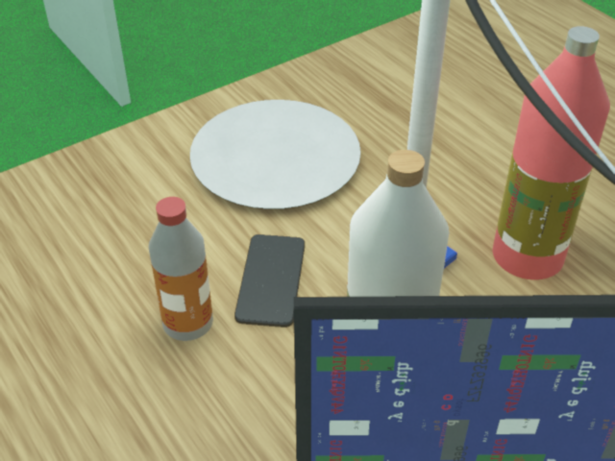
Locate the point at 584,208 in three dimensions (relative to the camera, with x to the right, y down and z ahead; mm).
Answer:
(360, -28, 1141)

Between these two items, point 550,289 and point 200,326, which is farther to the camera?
point 550,289

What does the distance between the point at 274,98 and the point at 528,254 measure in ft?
1.574

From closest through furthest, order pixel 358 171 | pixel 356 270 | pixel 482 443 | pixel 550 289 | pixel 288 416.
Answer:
1. pixel 482 443
2. pixel 356 270
3. pixel 288 416
4. pixel 550 289
5. pixel 358 171

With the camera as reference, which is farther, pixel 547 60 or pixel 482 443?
pixel 547 60

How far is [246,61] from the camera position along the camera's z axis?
2827 mm

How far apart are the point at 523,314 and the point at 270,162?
0.794m

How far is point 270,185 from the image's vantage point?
1168 mm

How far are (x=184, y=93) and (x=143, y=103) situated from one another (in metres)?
0.128

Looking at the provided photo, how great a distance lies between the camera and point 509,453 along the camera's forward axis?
525 mm

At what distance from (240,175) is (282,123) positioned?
0.123 meters

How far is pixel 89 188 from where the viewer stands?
117.0 cm

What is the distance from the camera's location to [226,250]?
108.8 centimetres

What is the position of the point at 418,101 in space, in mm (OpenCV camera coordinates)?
(115, -134, 909)

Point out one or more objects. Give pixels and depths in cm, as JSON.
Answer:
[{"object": "bottle", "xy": [180, 273], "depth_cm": 90.9}, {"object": "plate", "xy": [275, 154], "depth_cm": 121.5}]

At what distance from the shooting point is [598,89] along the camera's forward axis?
88.7 cm

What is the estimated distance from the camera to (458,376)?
0.470 meters

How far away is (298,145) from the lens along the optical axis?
1228 mm
